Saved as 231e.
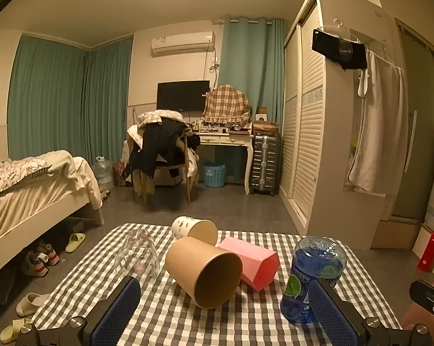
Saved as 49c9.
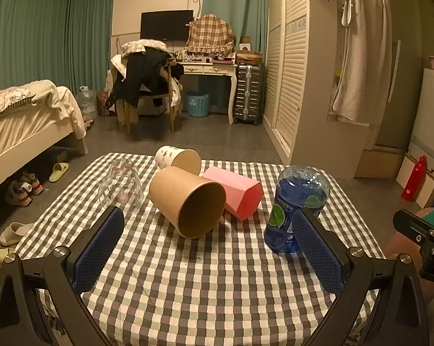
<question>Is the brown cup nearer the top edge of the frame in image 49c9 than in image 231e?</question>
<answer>yes</answer>
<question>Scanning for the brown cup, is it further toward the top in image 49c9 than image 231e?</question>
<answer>yes</answer>
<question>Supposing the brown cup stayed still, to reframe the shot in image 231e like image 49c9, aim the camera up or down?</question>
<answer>down</answer>
